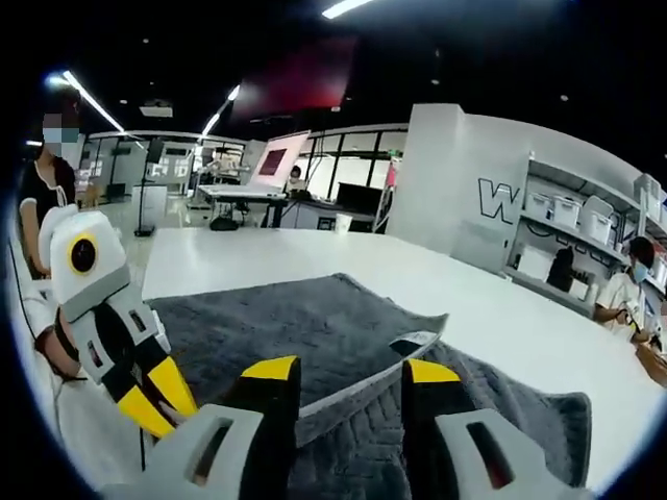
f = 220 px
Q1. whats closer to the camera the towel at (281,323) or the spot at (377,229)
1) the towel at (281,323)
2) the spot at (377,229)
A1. 1

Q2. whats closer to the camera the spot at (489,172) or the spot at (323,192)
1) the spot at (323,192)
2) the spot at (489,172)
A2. 2

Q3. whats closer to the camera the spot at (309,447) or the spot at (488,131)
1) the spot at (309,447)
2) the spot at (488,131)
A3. 1

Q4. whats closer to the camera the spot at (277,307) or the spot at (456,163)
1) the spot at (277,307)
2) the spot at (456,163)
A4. 1

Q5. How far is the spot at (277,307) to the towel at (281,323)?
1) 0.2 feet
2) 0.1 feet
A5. 2

